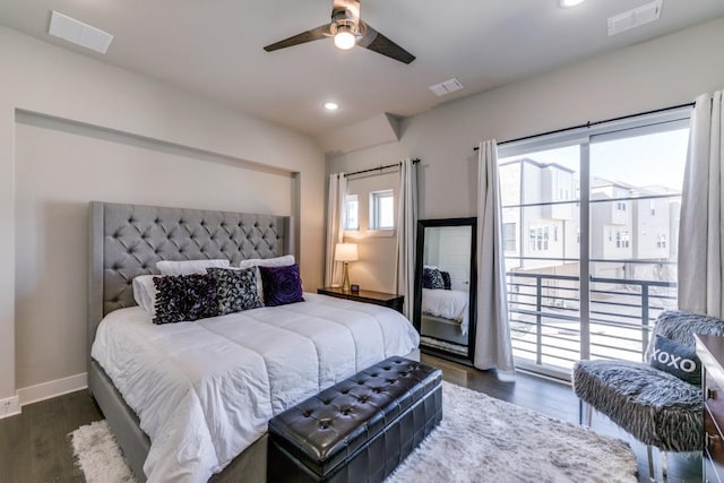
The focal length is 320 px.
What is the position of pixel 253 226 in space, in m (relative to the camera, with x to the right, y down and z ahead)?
(-1.35, -0.18, 3.98)

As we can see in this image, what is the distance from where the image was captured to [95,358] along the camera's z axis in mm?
2512

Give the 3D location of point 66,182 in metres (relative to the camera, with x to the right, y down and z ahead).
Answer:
(-2.58, -0.51, 2.77)

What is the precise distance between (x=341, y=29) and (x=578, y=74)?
2292 millimetres

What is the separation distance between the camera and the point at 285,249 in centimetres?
432

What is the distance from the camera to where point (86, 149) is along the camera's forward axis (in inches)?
113

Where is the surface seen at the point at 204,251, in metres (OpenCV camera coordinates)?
(-1.74, 0.11, 3.51)

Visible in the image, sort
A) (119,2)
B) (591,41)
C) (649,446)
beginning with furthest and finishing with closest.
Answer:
1. (591,41)
2. (119,2)
3. (649,446)

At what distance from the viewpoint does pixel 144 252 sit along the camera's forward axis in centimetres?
304

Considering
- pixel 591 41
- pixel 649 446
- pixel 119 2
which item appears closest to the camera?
pixel 649 446

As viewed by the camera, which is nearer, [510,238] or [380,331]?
[380,331]

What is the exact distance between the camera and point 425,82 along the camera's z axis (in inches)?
126

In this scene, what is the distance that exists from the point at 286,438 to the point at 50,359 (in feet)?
8.56

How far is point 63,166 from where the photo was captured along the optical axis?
109 inches

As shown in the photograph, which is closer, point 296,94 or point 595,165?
point 595,165

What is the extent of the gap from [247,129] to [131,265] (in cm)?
198

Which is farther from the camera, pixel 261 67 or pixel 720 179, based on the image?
pixel 261 67

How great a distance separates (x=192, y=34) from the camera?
8.11 ft

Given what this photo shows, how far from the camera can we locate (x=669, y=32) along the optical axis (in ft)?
7.97

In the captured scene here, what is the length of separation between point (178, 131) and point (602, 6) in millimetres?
3755

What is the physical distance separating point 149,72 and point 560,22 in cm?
353

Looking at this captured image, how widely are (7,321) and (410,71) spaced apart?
3873 millimetres

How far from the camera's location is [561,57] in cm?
276
